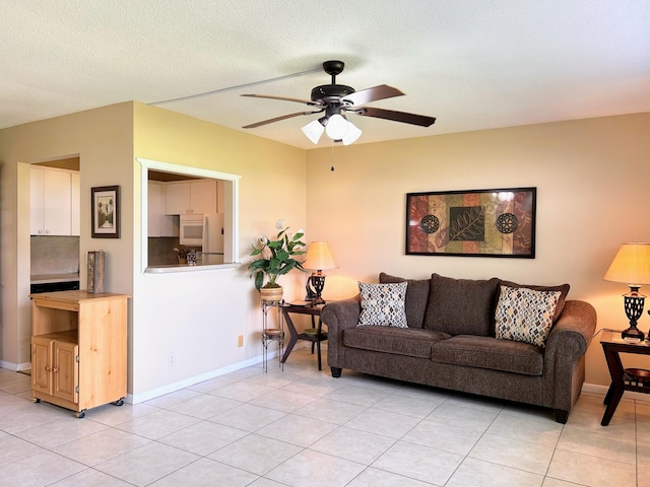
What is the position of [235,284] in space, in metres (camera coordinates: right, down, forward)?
(-0.92, 0.42, 4.87)

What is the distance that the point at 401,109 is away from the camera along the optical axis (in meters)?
4.05

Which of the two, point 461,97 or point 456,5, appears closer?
point 456,5

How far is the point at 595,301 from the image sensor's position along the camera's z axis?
168 inches

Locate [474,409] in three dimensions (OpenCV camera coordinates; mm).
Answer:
(1200, 1331, 3818)

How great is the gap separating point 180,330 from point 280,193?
6.53ft

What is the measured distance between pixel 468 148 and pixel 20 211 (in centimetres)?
456

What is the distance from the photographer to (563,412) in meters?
3.51

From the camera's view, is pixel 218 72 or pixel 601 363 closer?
pixel 218 72

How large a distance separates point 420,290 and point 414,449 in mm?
2009

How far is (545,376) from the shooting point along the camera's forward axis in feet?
11.7

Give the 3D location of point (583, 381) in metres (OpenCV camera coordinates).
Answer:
(2.32, 1.24, 4.27)

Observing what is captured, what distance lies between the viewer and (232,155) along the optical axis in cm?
481

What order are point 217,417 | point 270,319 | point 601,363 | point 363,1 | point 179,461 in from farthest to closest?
point 270,319
point 601,363
point 217,417
point 179,461
point 363,1

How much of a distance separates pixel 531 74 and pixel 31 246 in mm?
5647

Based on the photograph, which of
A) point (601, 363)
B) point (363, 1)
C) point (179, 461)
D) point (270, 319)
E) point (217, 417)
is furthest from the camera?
point (270, 319)

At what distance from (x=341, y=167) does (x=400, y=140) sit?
0.80m

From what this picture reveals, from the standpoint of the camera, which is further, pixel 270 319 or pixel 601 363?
pixel 270 319

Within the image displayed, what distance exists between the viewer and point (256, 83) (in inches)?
134

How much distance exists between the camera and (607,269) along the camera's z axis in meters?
4.16

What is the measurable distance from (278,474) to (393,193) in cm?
337

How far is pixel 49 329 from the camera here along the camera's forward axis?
4.08 m

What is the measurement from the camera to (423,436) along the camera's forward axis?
3270 mm
